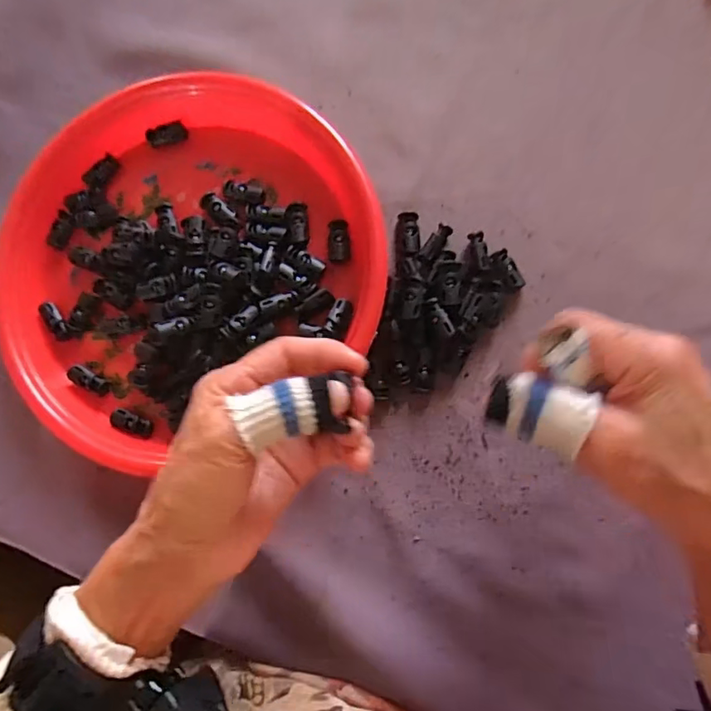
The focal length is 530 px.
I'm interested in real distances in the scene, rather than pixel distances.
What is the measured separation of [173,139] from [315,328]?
0.566ft

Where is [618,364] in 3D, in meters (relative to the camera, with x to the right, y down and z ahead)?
(0.107, 0.004, 0.225)

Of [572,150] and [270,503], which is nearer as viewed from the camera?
[270,503]

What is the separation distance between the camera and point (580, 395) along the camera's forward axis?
227 millimetres

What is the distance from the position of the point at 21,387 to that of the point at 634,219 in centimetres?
40.0

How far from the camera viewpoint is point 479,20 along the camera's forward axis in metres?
0.367

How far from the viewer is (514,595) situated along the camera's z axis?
31.9 cm

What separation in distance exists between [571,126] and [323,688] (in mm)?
376

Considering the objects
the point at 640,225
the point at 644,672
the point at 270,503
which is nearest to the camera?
the point at 270,503

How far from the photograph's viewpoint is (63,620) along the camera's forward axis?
0.221 m

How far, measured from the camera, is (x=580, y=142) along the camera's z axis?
0.350 m

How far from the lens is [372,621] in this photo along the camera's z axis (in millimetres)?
314

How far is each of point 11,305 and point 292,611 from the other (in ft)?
0.904

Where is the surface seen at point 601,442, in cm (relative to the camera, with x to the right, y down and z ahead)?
(9.8, 3.5, 21.8)

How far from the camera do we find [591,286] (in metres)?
0.341

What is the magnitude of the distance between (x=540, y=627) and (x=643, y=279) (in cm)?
21.9

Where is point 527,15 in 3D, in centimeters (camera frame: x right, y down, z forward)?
(11.0, -21.8, 36.3)

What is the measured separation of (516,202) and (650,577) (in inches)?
9.31

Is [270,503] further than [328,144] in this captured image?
No

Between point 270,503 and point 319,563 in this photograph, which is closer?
point 270,503

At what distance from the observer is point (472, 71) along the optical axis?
363mm

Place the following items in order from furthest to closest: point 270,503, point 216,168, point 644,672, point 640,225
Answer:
point 216,168 → point 640,225 → point 644,672 → point 270,503

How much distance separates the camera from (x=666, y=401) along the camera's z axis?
21.3 centimetres
